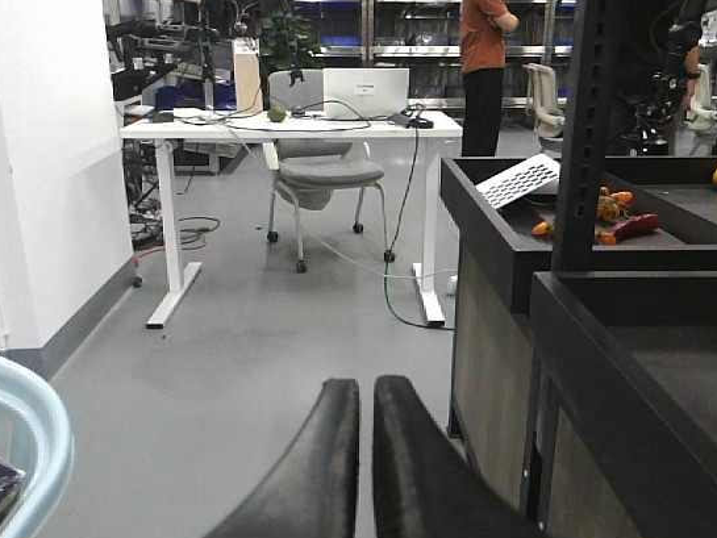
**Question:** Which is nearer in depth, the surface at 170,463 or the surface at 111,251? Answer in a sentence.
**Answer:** Of the surface at 170,463 and the surface at 111,251, the shallower in depth is the surface at 170,463.

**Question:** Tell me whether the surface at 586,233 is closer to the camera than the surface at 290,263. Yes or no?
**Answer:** Yes.

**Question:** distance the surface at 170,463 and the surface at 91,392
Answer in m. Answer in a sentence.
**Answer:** The straight-line distance between the surface at 170,463 and the surface at 91,392 is 0.48 m.

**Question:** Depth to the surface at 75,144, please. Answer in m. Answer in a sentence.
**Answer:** The distance from the camera to the surface at 75,144 is 2.30 m.

